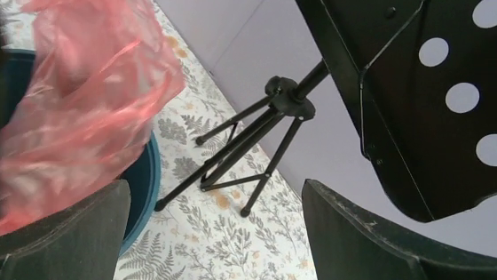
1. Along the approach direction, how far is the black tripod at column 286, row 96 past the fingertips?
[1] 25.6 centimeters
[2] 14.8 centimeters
[1] 25.6 centimeters
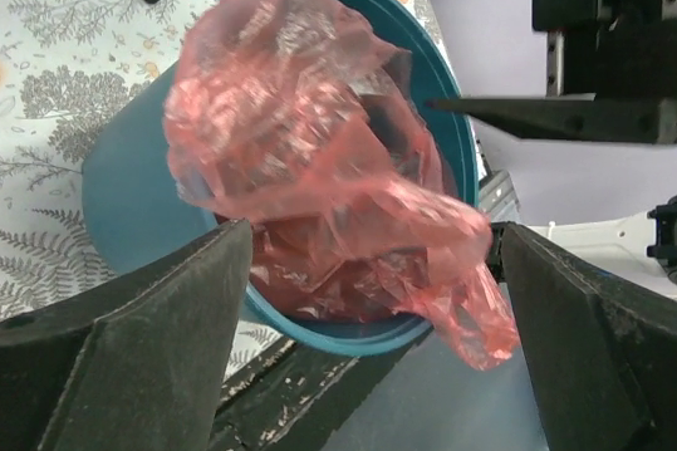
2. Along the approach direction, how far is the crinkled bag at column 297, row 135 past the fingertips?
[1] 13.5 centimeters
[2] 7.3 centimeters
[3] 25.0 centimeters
[2] 7.3 centimeters
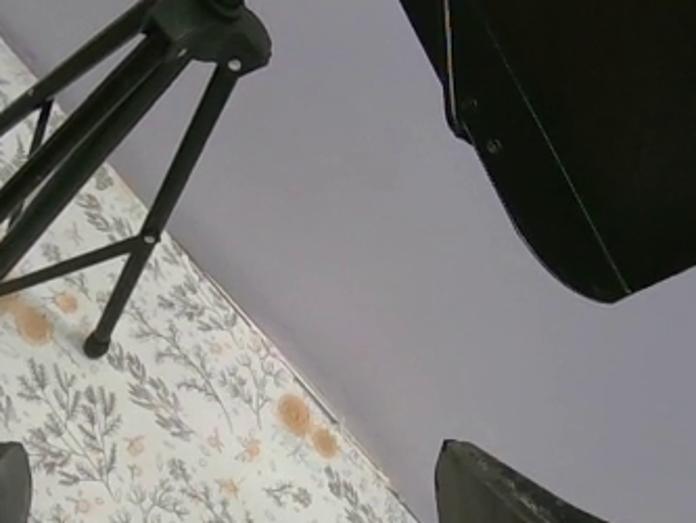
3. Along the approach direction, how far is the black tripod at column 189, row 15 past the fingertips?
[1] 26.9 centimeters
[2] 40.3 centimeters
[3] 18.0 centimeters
[1] 26.9 centimeters
